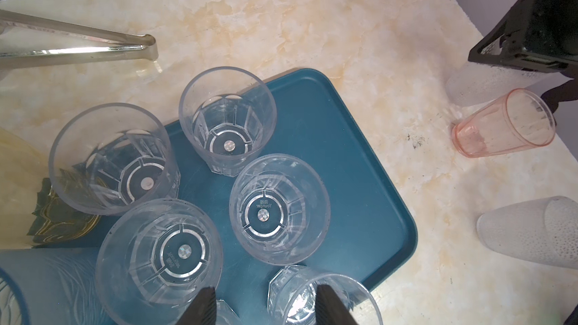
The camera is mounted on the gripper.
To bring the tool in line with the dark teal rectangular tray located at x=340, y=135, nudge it right.
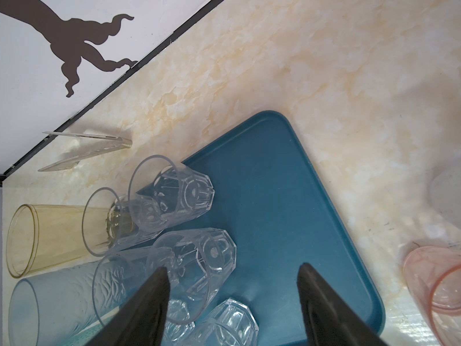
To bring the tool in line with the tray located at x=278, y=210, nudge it right.
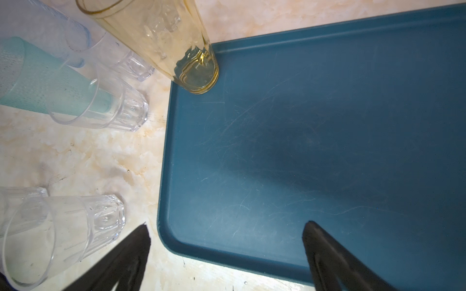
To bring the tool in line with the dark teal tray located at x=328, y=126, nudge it right.
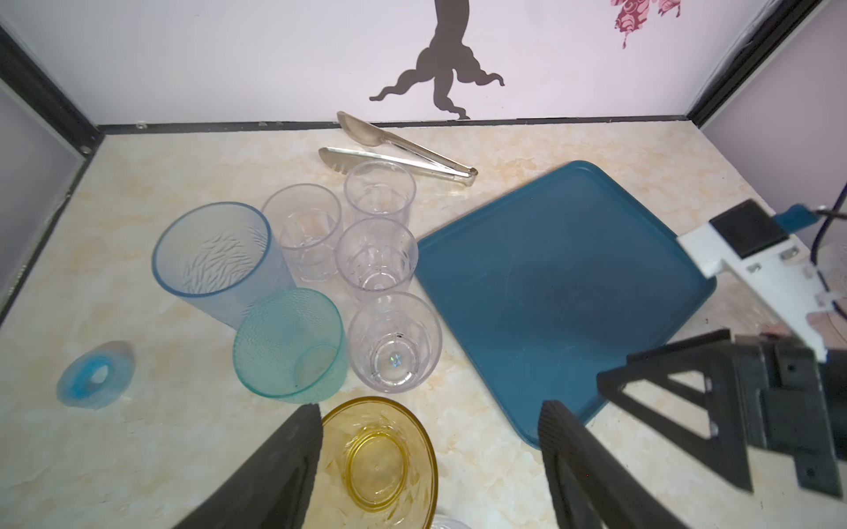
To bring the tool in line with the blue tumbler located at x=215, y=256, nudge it left.
